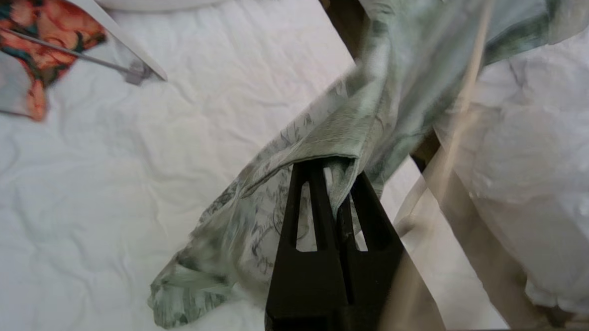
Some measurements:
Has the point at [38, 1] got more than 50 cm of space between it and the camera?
Yes
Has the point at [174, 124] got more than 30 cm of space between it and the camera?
Yes
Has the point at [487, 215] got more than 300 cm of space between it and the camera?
No
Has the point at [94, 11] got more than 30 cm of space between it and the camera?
Yes
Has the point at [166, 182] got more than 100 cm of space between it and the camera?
No
